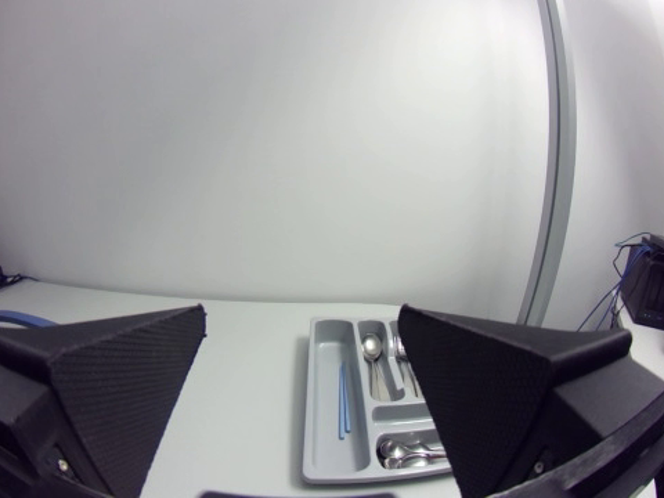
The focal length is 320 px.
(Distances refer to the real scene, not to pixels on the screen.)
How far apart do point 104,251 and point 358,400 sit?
778 mm

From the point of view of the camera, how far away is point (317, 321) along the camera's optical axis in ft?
2.03

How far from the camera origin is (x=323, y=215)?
0.76 meters

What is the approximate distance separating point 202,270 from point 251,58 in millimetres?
549

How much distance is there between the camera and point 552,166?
1.820 feet

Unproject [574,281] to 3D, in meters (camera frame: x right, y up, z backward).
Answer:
(0.878, -0.128, -0.881)

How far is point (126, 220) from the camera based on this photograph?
71.0cm

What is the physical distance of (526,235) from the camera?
843mm

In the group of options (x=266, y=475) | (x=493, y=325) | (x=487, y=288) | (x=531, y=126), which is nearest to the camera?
(x=493, y=325)

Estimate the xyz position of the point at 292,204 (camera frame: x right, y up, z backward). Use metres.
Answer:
(-0.094, 0.108, -0.745)

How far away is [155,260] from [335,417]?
619 millimetres

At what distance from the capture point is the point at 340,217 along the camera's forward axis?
76.9 centimetres

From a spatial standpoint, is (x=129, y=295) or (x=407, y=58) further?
(x=129, y=295)

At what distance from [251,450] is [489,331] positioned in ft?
1.37

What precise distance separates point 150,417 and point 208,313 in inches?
27.93

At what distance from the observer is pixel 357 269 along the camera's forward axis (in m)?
0.82

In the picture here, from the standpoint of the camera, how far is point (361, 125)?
699 millimetres

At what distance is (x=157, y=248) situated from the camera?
0.74 m

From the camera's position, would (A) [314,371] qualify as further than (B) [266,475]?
Yes

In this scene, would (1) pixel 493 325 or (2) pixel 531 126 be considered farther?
(2) pixel 531 126

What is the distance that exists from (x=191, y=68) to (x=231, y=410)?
2.405ft

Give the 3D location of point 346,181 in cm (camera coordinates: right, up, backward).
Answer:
(3.6, 16.0, -74.1)

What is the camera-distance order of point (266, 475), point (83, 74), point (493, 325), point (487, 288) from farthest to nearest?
point (487, 288), point (83, 74), point (266, 475), point (493, 325)
